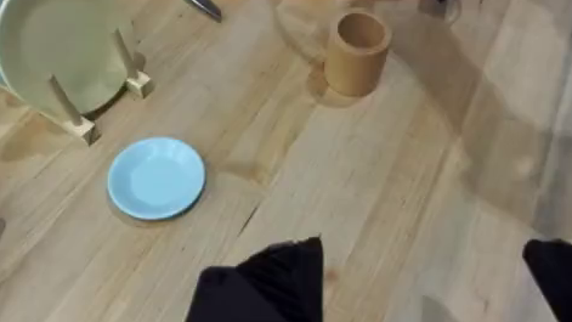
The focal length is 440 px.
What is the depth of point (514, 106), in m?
0.457
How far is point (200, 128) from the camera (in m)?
0.406
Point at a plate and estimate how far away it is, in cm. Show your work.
Position in the image: (156, 178)
Endpoints: (108, 178), (204, 178)
Size in the image = 204 - 108 = 96 px
Actual size ≈ 7.7 cm
Depth = focal length * actual size / size in the image = 440 * 7.7 / 96 = 35.3 cm
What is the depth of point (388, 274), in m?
0.365
